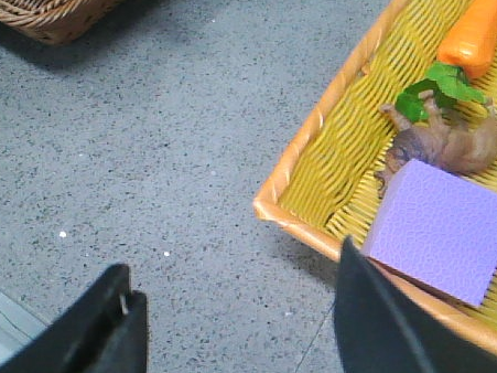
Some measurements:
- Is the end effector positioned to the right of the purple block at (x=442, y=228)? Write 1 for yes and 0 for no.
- 0
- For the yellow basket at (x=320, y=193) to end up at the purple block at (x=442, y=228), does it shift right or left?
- right
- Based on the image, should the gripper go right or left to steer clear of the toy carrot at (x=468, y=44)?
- left
